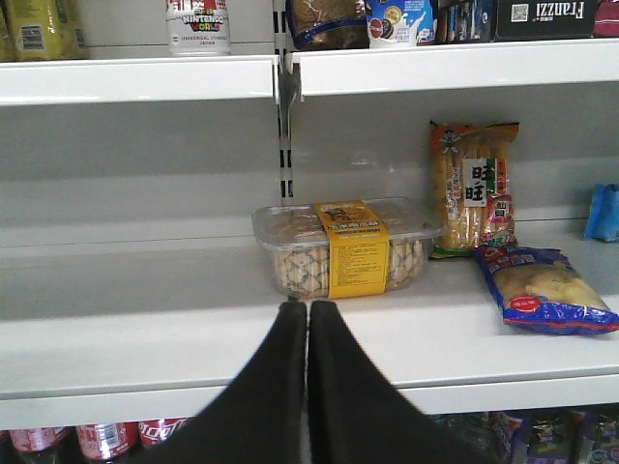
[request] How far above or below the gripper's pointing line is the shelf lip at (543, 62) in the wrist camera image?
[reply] 5.4 centimeters up in the tool frame.
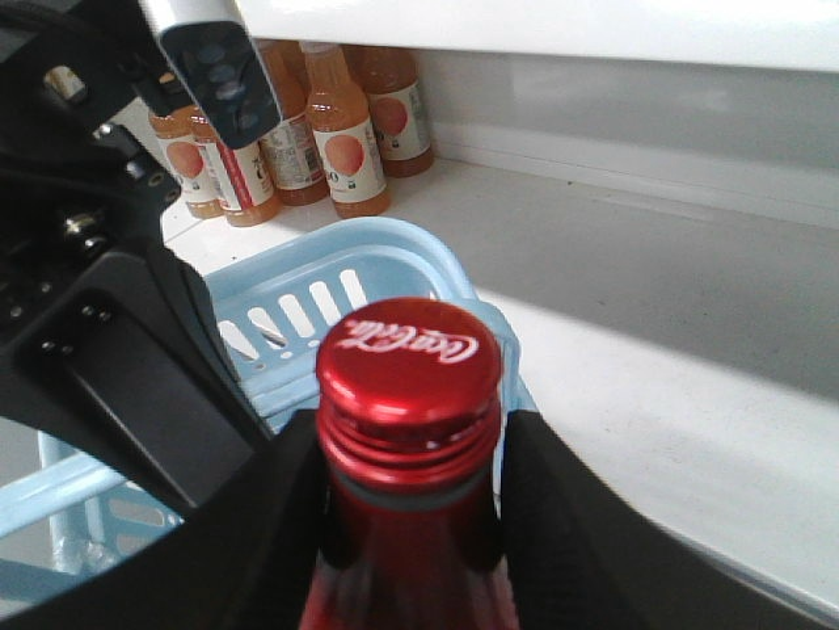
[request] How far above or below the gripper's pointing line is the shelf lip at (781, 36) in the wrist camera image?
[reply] 7.5 centimeters up in the tool frame.
